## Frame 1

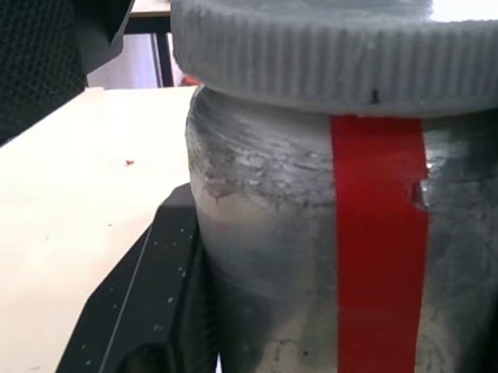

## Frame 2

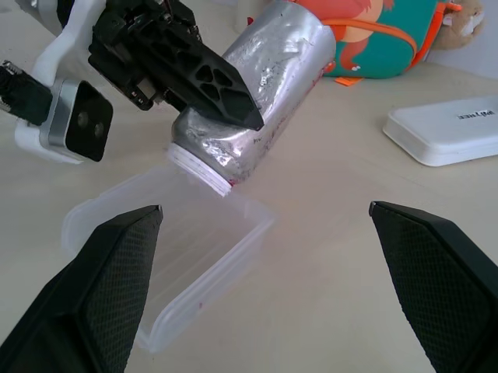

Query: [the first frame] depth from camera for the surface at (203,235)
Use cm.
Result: Estimated at 7.1 cm.
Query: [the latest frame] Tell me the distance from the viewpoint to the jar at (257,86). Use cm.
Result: Depth: 15.9 cm.
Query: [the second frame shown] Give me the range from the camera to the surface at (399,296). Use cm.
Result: Around 8.5 cm.
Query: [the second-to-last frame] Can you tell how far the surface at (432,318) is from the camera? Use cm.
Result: The camera is 6.1 cm from the surface at (432,318).
